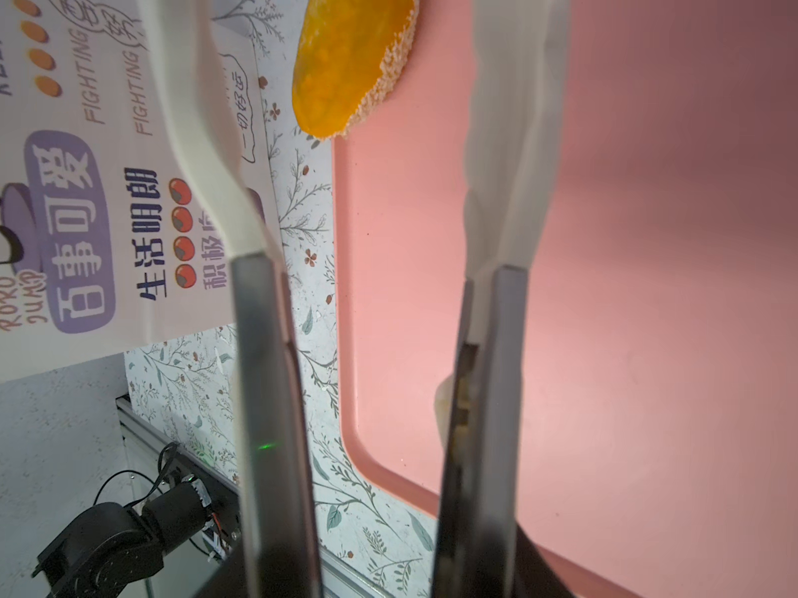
move to the pink tray @ (x=692, y=487) in tool frame: Right by 143 mm, down by 57 mm, forward by 36 mm.
the ridged yellow bun @ (x=356, y=34) forward offset from the jaw tips along the gripper's pointing direction: 135 mm.
shift to point the fingers at the ridged yellow bun @ (x=356, y=34): Left by 11 mm, up by 119 mm.
